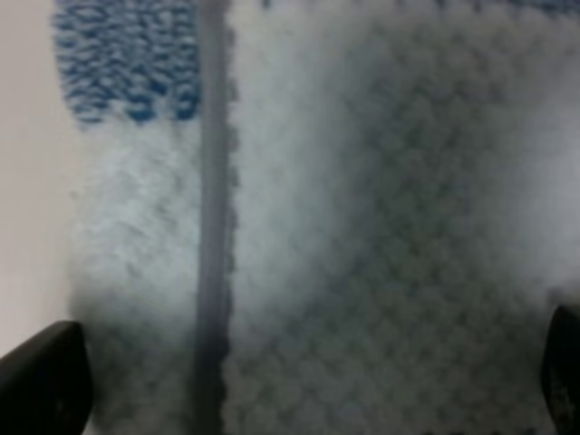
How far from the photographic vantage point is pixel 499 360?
102mm

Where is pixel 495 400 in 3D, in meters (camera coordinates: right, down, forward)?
(0.037, 0.033, 0.102)

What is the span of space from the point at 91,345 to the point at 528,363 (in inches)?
3.22

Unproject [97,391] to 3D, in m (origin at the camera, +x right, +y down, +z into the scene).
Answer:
(-0.035, 0.031, 0.100)

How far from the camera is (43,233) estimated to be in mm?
113

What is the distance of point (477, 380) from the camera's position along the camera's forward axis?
0.335 ft

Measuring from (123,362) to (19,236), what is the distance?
0.034 metres

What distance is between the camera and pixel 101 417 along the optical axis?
100 millimetres

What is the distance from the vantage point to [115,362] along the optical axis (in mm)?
105

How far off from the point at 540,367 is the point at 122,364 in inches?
3.02

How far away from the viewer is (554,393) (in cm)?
9.1

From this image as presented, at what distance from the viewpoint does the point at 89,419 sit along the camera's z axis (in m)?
0.097

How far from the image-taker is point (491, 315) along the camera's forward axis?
10.4 centimetres

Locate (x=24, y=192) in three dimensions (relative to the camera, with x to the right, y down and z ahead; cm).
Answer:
(-5.5, -0.6, 11.3)

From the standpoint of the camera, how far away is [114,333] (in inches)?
4.14
